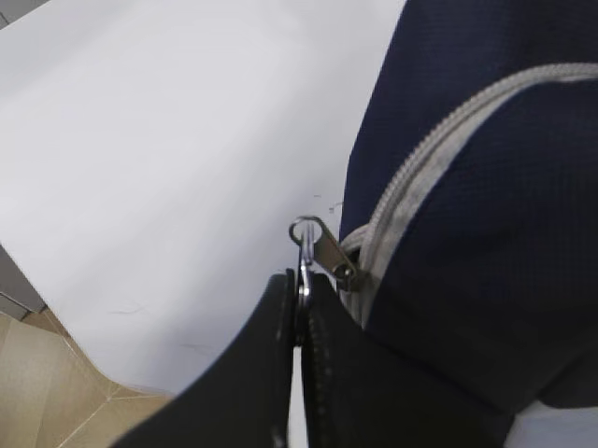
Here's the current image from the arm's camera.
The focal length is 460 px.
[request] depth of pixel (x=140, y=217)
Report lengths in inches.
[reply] 12.9 inches or so.
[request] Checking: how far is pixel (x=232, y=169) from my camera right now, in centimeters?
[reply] That's 33.6 centimeters.
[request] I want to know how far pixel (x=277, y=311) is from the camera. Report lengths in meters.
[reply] 0.095 meters, roughly.
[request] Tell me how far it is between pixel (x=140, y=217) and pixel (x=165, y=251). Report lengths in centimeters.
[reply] I'd say 3.6 centimeters.
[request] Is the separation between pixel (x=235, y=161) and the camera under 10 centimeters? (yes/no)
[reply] No
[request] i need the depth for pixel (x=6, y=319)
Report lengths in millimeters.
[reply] 1133 millimeters from the camera.
